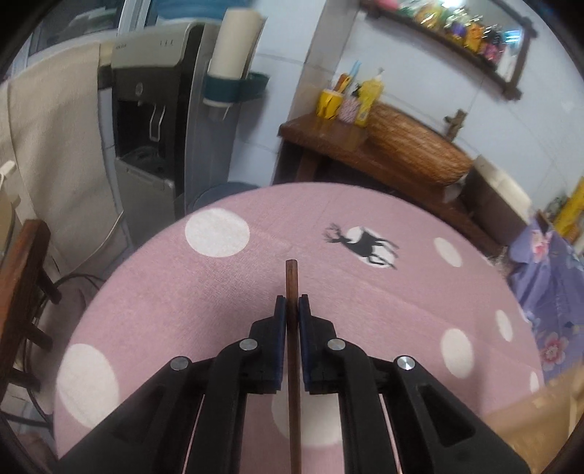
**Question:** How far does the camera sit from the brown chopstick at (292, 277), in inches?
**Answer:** approx. 5.5 inches

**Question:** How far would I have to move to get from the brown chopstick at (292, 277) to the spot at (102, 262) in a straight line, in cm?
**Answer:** approx. 92.9 centimetres

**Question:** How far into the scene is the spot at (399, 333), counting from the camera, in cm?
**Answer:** approx. 20.3 centimetres

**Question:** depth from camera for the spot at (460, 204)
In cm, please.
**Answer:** approx. 55.6 centimetres

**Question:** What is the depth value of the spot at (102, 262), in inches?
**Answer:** approx. 25.9 inches

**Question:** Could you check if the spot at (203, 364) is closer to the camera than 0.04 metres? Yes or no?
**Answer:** no

